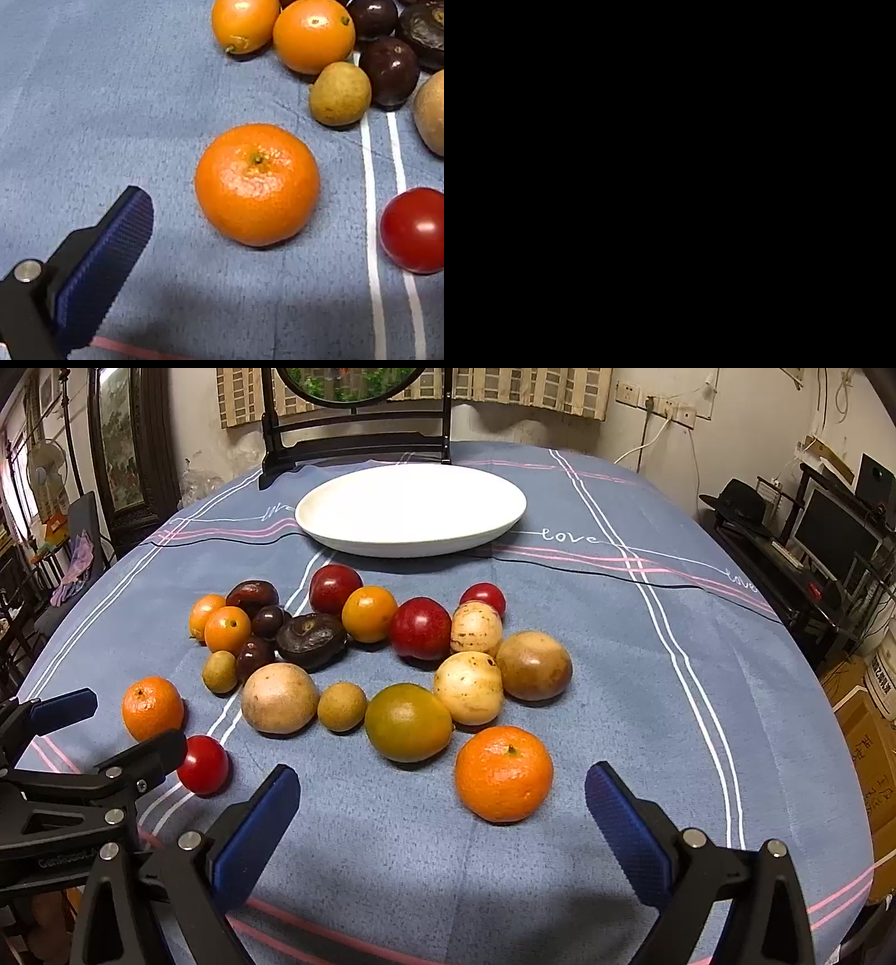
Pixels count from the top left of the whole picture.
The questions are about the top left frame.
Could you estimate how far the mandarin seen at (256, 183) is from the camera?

approx. 0.131 meters

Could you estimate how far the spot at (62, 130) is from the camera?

approx. 0.199 meters

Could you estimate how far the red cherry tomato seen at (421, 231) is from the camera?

approx. 0.121 meters

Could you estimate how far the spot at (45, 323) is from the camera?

approx. 0.069 meters

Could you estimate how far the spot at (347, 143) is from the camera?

approx. 0.169 meters

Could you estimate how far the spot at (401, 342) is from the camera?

approx. 0.118 meters

